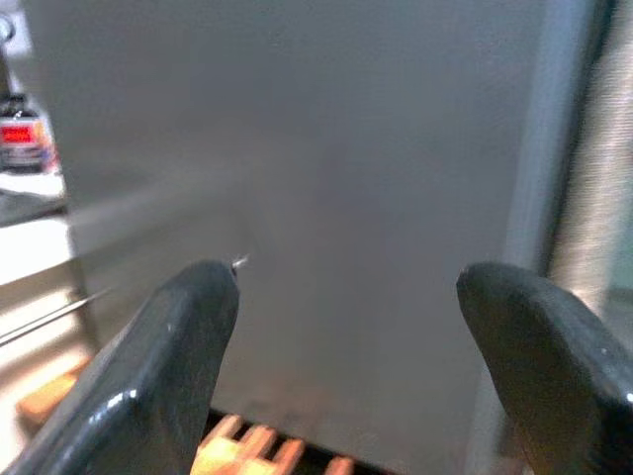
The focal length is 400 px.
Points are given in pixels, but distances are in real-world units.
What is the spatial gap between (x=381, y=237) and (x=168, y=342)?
0.202 meters

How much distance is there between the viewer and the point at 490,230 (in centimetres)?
22.8

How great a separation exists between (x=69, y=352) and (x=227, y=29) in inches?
14.74

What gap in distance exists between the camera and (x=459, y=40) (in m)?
0.203

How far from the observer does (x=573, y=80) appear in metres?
0.191

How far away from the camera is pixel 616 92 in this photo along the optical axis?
0.627 feet

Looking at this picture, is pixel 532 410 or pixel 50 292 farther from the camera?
pixel 50 292

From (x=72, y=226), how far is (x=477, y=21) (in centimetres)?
35.9

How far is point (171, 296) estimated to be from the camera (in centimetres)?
7.3

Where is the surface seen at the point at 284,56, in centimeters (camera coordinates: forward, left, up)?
(23.9, 2.2, 11.2)

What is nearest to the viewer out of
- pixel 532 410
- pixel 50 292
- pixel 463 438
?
pixel 532 410

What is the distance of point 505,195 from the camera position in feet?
0.717

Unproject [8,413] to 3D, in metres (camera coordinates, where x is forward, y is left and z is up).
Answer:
(0.390, 0.304, -0.164)

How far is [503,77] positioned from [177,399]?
0.687ft

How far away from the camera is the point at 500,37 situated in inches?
7.72

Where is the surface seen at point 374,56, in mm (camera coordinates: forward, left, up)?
(221, -29, 103)

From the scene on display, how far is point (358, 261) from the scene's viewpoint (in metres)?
0.266

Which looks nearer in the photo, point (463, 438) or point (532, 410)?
point (532, 410)

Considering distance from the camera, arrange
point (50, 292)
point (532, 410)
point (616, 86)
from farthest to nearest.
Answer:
point (50, 292)
point (616, 86)
point (532, 410)

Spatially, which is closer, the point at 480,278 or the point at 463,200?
the point at 480,278

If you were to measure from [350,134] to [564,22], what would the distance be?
0.117 metres

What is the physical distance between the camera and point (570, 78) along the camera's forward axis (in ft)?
0.627

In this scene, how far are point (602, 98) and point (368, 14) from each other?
0.125 meters
